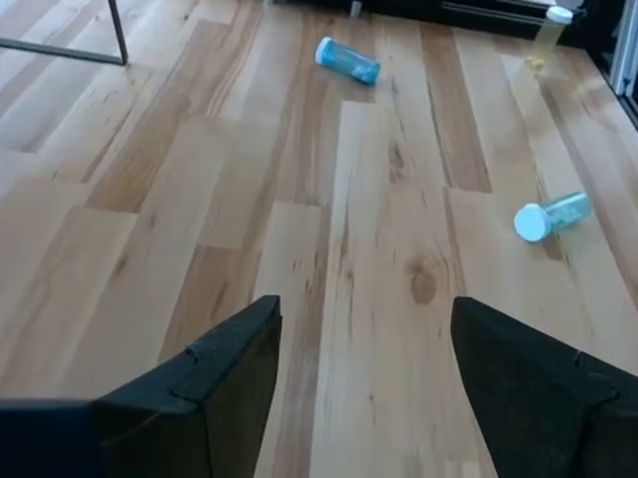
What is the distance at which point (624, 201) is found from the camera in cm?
36.6

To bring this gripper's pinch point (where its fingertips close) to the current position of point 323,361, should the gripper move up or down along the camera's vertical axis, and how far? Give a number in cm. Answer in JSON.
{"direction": "down", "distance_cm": 5.1}

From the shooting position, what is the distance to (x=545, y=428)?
6.8 centimetres

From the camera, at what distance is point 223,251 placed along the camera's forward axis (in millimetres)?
287

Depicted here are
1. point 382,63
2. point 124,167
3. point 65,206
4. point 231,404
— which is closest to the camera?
point 231,404

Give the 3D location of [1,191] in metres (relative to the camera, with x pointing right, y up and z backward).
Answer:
(-0.215, 0.032, -0.298)

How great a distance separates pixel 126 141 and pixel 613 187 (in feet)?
1.370

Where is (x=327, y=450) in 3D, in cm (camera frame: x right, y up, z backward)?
(0.5, -10.8, -21.8)

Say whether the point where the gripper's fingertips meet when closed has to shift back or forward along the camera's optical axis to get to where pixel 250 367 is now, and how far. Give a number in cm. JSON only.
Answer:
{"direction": "back", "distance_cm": 3.1}

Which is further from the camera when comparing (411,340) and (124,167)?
(124,167)

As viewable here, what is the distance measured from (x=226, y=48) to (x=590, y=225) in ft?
1.253

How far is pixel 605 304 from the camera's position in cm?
29.3

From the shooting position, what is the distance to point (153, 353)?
0.785ft

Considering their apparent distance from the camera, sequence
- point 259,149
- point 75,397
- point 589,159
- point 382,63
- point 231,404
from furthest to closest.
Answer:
1. point 382,63
2. point 589,159
3. point 259,149
4. point 75,397
5. point 231,404

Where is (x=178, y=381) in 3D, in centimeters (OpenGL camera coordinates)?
(-2.0, -2.1, -6.4)

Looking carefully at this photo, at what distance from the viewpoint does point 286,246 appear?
0.968ft

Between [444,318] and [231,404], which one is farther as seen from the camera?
[444,318]

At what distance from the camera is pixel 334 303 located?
0.890 ft

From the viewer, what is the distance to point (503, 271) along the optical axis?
0.302 meters

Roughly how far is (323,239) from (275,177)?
0.069 metres

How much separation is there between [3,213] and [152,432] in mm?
311

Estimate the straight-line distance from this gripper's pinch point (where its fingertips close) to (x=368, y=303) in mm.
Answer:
167

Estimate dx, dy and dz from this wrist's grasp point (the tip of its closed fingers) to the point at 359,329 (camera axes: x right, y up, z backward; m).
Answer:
(0.011, -0.036, -0.153)

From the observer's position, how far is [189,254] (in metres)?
0.283

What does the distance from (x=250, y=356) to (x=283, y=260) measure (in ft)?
0.692

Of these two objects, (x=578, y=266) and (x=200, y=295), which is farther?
(x=578, y=266)

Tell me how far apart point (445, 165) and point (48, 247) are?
0.303 meters
